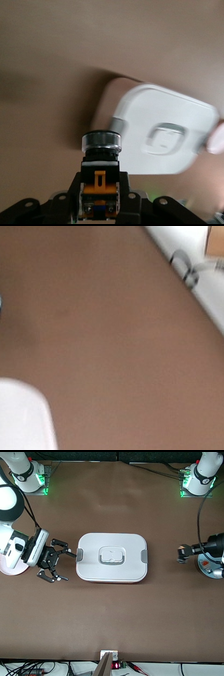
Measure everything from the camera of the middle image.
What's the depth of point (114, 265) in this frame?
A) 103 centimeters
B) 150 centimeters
A
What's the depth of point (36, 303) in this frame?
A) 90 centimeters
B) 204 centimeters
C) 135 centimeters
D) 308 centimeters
A
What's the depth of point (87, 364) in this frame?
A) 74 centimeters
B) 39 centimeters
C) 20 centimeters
A
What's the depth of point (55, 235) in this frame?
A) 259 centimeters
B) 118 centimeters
B
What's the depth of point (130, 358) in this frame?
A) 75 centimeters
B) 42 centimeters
A
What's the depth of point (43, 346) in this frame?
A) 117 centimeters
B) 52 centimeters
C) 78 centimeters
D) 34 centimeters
C
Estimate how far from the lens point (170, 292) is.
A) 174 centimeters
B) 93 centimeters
B
